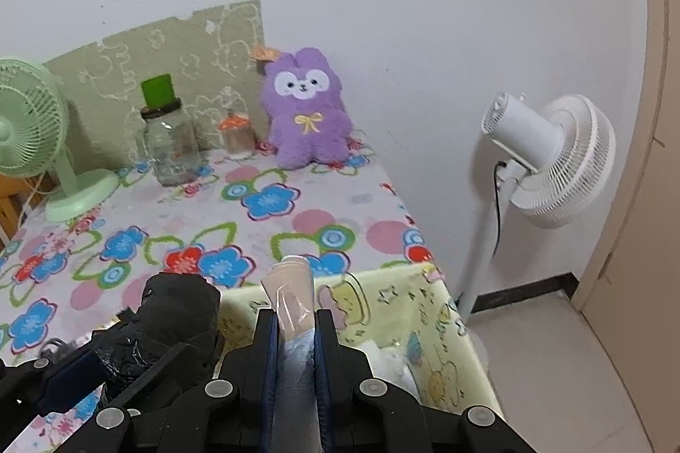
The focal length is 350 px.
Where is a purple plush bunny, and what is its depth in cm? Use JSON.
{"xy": [300, 96], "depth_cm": 53.6}
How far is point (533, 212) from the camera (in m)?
0.550
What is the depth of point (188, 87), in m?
0.615
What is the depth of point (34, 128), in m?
0.417
